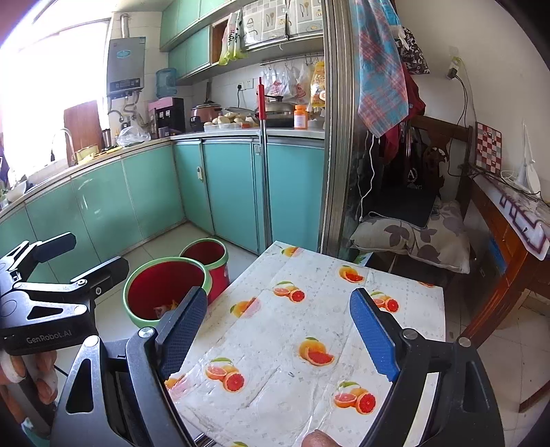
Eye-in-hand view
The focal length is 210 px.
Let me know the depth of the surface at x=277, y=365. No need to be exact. Measured from the camera, the surface at x=277, y=365 is 34 centimetres away.
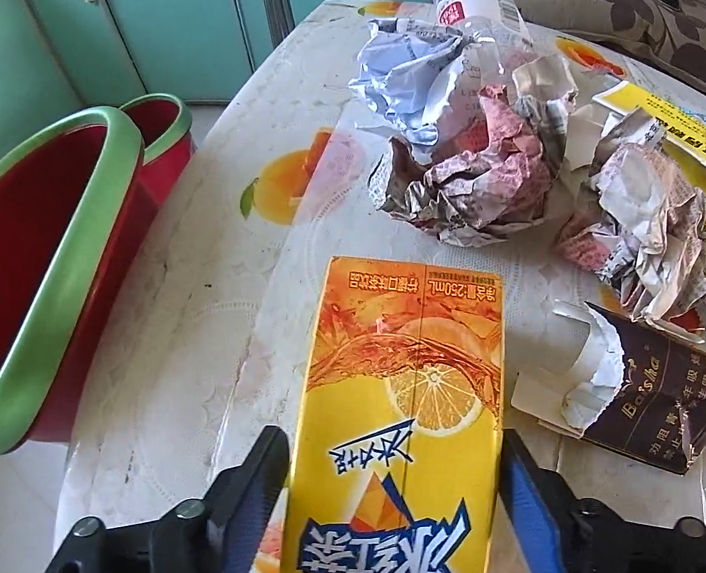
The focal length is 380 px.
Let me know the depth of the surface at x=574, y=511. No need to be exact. Measured from the camera, the surface at x=574, y=511 is 6 centimetres away.
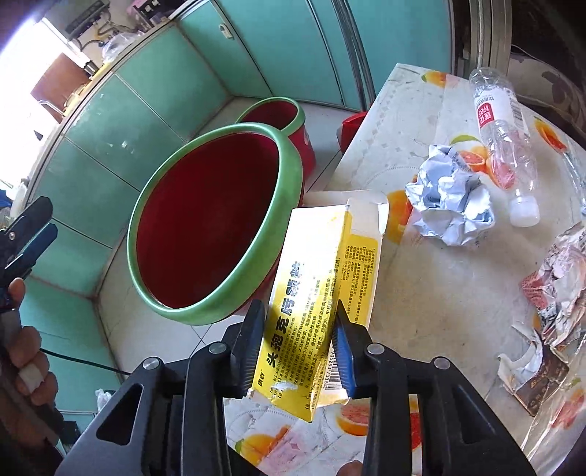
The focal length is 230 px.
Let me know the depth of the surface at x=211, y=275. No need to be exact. Measured from the camera, the surface at x=211, y=275 is 38 centimetres away.
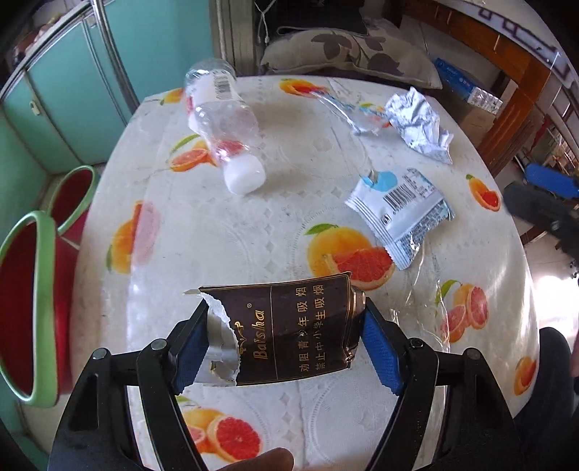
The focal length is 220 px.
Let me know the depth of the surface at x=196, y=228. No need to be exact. Measured from the camera, the surface at x=196, y=228 is 17 centimetres away.
